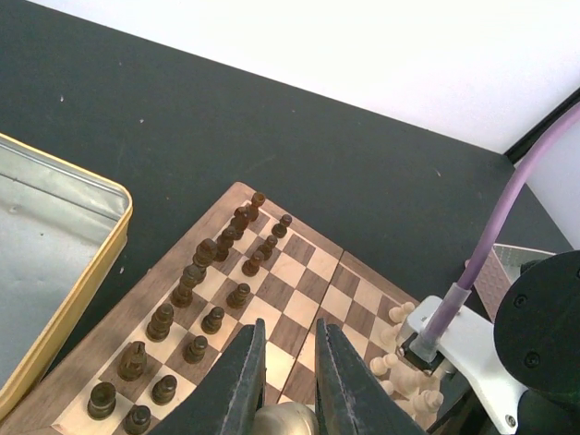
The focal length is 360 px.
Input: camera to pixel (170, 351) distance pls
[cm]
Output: 26.9 centimetres.
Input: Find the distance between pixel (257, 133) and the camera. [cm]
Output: 51.7 centimetres.
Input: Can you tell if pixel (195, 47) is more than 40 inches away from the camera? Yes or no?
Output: No.
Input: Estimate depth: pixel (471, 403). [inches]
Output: 8.8 inches.
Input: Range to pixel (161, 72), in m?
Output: 0.512 metres.
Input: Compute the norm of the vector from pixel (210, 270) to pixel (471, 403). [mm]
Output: 221 millimetres.
